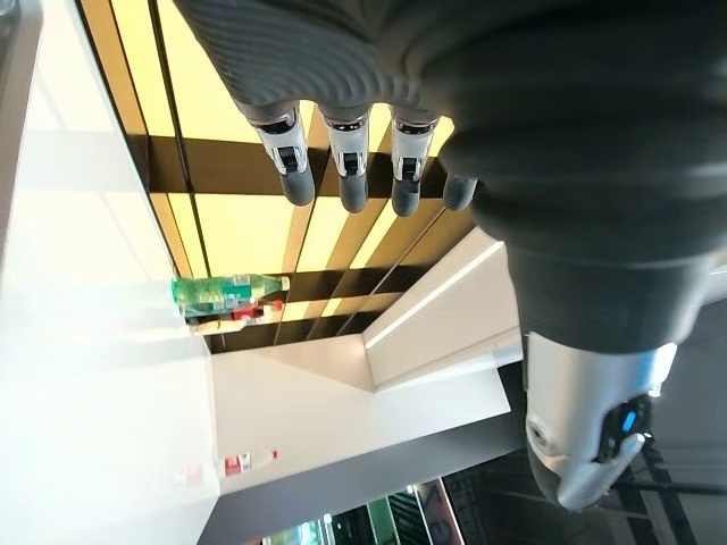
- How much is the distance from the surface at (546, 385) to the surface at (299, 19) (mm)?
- about 95mm
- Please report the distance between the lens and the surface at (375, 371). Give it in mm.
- about 1589mm
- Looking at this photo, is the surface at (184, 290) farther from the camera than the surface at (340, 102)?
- yep
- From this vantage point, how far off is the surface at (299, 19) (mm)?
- about 65mm
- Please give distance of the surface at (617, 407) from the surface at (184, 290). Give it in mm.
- about 758mm
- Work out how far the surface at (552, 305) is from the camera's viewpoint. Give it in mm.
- about 73mm
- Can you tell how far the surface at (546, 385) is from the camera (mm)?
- about 88mm
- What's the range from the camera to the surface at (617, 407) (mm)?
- about 80mm
